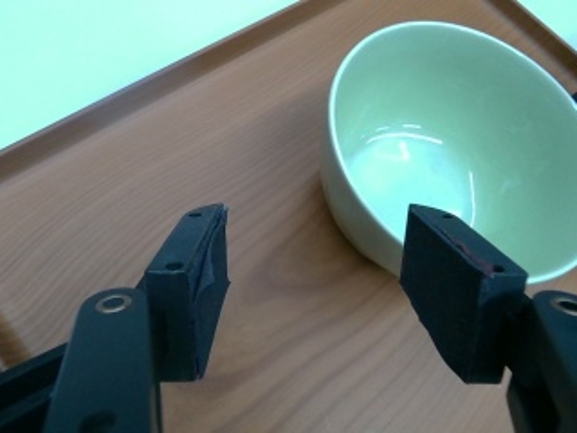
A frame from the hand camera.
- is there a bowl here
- Yes.
